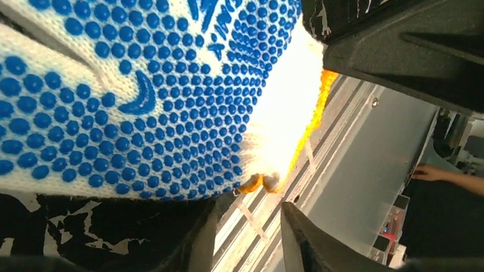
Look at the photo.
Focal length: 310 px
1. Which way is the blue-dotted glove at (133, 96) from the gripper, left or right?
Left, that's it.
